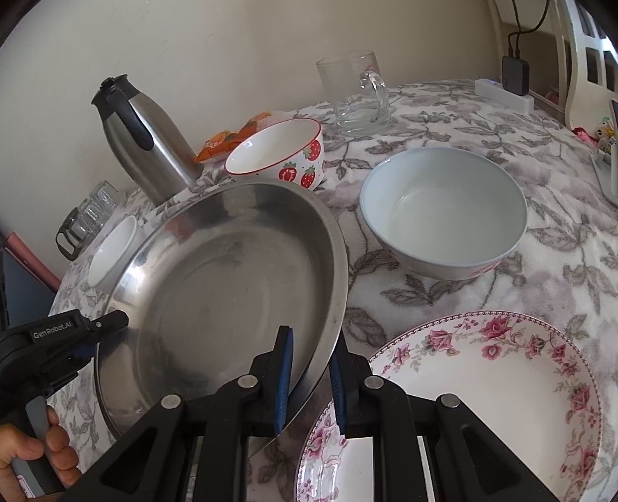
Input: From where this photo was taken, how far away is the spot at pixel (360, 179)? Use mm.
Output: 258 mm
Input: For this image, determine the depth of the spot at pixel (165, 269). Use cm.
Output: 22.6 cm
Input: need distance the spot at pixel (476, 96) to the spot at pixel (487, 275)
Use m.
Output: 0.392 m
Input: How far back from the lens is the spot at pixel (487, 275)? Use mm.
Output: 148 mm
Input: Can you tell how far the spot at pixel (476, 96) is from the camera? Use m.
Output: 0.321 m
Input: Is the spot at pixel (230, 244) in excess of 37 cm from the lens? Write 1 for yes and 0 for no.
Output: 0
